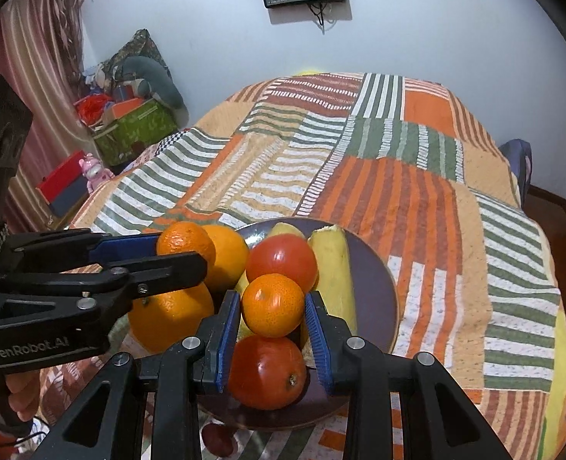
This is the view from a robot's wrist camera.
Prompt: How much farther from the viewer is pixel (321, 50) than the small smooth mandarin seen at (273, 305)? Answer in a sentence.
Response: From the viewpoint, pixel (321, 50) is farther than the small smooth mandarin seen at (273, 305) by approximately 83.5 cm.

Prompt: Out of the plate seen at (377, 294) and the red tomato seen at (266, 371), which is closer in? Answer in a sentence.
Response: Between the plate seen at (377, 294) and the red tomato seen at (266, 371), the one that comes first in depth is the red tomato.

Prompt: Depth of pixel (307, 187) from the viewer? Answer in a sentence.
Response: The distance from the camera to pixel (307, 187) comes out to 29.3 cm.

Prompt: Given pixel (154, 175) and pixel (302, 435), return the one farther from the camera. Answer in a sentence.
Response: Between pixel (154, 175) and pixel (302, 435), the one lying at greater depth is pixel (154, 175).

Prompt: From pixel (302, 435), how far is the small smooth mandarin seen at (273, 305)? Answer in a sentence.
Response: The segment joining pixel (302, 435) and the small smooth mandarin seen at (273, 305) has a length of 9.5 cm.

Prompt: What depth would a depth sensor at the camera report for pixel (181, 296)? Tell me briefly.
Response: The depth at pixel (181, 296) is 13.6 cm.

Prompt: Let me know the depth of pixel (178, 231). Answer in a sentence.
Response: Seen from the camera, pixel (178, 231) lies at a depth of 12.7 cm.

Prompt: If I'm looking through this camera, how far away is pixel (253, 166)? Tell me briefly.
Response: Pixel (253, 166) has a depth from the camera of 33.1 cm.

